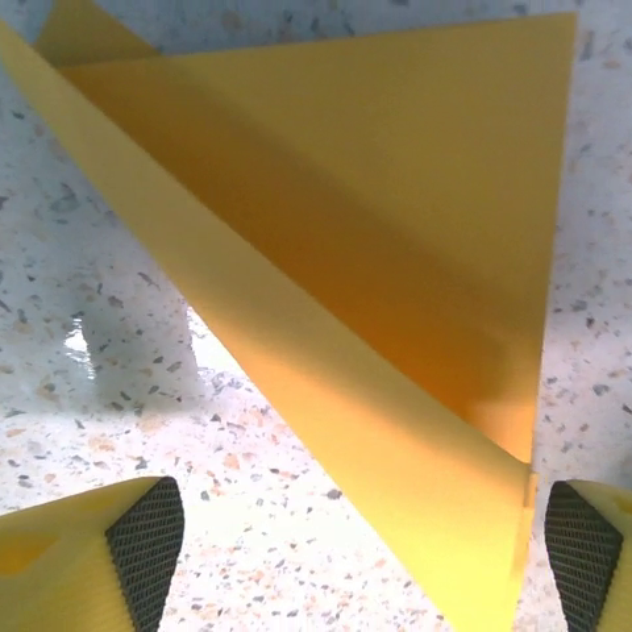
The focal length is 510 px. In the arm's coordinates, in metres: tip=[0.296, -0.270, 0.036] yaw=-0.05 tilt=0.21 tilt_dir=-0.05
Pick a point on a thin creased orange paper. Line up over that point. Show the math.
Thin creased orange paper: pixel (345, 198)
Where the gripper would land: (338, 415)
Gap right in the image ~ 0.001 m
Gap up in the image ~ 0.050 m
Image right, in the arm's axes = (cos(yaw), sin(yaw)) = (cos(-0.05), sin(-0.05)) = (0.999, -0.050)
Image up, in the arm's axes = (-sin(yaw), cos(yaw)) = (0.050, 0.999)
Move = gap right * image right + gap up * image up = 0.001 * (0.999, -0.050) + 0.050 * (0.050, 0.999) = (0.003, 0.050) m
Target = tip + move = (0.296, -0.270) + (0.003, 0.050) = (0.299, -0.220) m
Distance to move = sqrt(0.003**2 + 0.050**2) = 0.050 m
Lined up before moving (within 0.02 m)? 0.050 >= 0.02, so no
